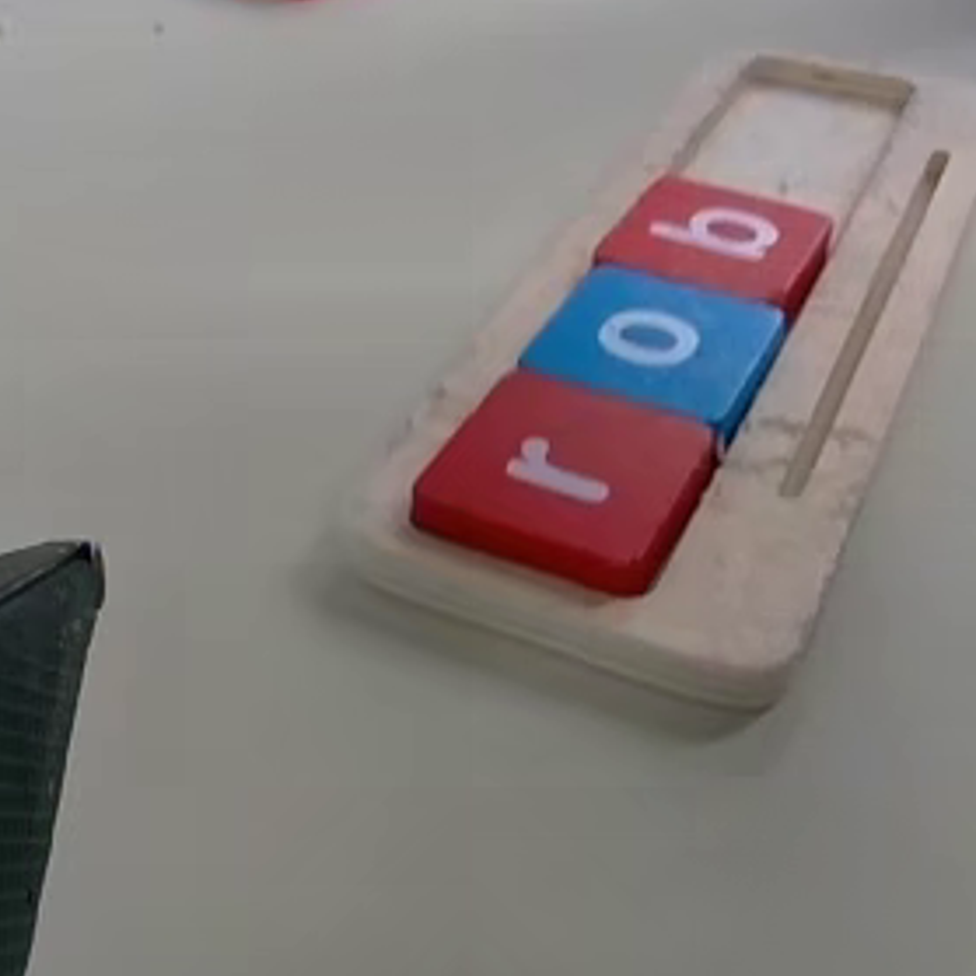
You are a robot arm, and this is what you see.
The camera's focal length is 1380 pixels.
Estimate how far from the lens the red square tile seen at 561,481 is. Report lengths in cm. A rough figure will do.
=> 18 cm
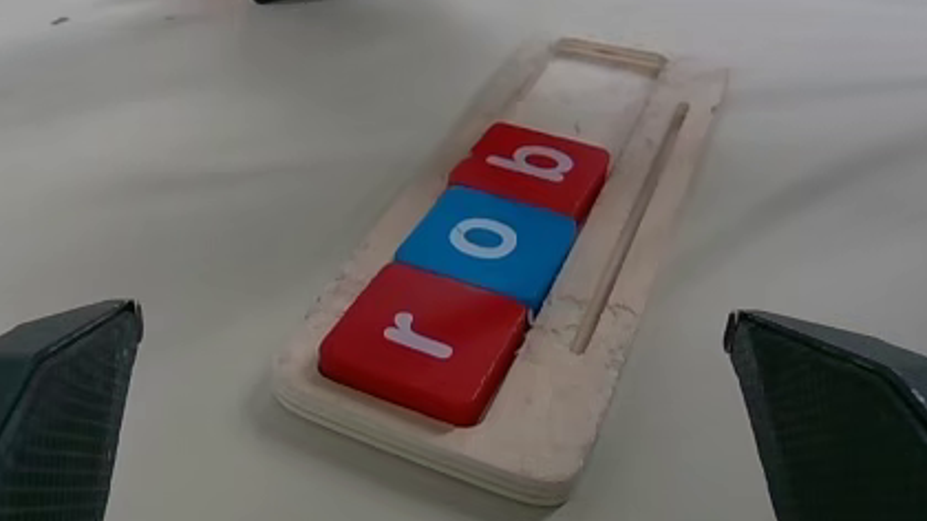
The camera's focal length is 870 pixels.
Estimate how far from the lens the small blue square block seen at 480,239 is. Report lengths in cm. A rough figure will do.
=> 20 cm
